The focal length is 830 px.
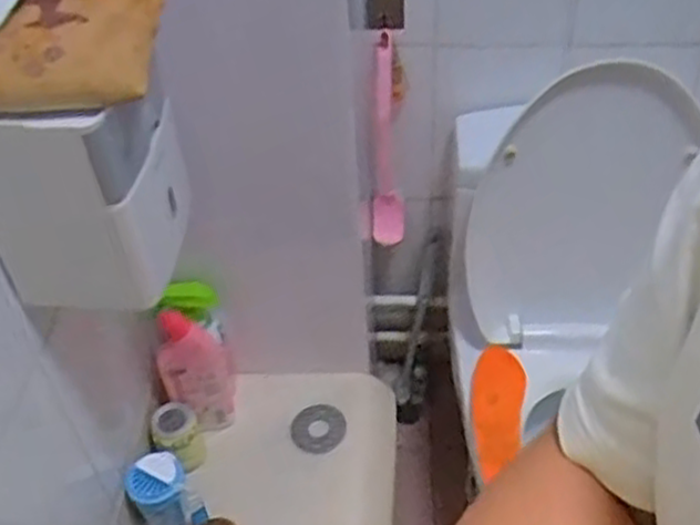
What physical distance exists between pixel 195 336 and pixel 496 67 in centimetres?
59.7

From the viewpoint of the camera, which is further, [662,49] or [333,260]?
[333,260]

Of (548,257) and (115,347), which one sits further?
(548,257)

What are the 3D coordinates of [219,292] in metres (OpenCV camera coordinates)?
(-0.184, 0.043, 1.191)

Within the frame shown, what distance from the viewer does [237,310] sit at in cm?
124.7

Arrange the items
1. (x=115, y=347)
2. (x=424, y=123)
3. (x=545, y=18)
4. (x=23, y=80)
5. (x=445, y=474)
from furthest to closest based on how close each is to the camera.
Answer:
(x=445, y=474), (x=424, y=123), (x=545, y=18), (x=115, y=347), (x=23, y=80)

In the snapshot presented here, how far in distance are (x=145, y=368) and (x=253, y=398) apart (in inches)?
8.13

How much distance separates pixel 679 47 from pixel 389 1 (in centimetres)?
43.7

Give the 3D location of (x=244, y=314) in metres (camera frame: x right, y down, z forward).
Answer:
(-0.159, 0.078, 1.265)

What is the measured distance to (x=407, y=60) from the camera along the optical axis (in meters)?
1.251

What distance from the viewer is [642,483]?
0.363 meters

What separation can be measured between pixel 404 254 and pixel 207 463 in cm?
51.1

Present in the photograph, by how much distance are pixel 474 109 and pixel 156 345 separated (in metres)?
0.596

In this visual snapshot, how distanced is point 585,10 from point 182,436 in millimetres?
828

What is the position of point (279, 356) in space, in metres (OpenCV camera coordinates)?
(-0.116, 0.154, 1.385)

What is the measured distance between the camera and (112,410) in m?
1.083

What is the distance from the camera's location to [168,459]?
1100 millimetres

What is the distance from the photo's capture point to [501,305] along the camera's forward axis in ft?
4.175

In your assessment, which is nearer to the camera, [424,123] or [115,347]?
[115,347]

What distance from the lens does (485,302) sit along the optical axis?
4.144 feet

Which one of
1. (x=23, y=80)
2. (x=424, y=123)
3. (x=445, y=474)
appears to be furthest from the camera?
(x=445, y=474)

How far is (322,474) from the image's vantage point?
1.204 metres

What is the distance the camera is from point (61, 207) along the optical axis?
2.322 ft
